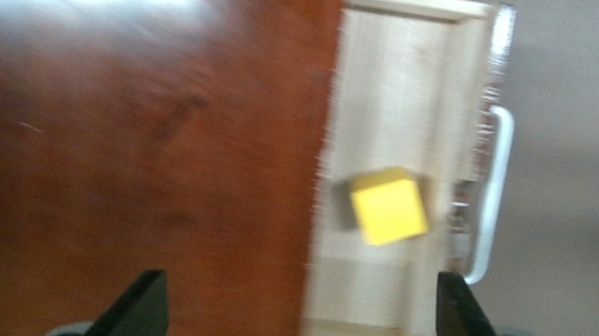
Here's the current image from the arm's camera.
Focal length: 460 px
* **gripper opening for the yellow block at (x=386, y=199) (centimetres):** 5.5
